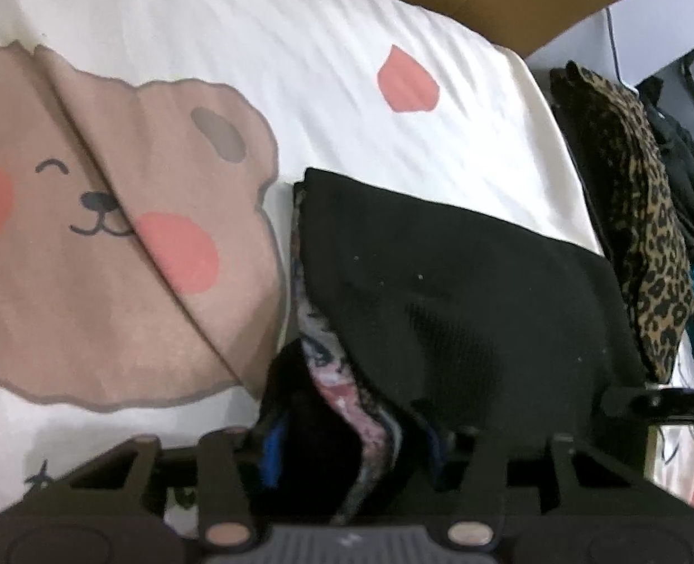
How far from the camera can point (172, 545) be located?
0.165 ft

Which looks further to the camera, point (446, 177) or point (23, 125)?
point (446, 177)

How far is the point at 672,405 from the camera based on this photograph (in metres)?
0.176

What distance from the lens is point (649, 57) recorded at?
0.397m

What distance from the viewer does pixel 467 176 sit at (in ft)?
0.889

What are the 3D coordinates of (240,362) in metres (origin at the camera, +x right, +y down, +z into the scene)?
(-0.042, 0.032, 0.158)

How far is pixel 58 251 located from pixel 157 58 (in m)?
0.121

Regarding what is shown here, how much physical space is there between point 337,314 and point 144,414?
7.9 centimetres

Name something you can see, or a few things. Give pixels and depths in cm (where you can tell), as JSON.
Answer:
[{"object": "bear-print sheet", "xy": [131, 89], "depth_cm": 16.8}, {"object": "black garment", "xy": [443, 301]}]

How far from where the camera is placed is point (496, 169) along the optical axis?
291 mm

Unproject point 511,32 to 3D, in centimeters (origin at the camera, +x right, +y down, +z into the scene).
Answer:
(18.1, -28.2, 36.9)

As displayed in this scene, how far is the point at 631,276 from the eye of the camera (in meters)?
0.323

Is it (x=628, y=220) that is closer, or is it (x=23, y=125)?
(x=23, y=125)

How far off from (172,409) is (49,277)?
0.069 metres

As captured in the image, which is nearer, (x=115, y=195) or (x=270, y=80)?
(x=115, y=195)

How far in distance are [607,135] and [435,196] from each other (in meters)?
0.252

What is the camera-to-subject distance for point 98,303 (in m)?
0.133

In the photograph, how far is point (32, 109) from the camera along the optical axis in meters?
0.137
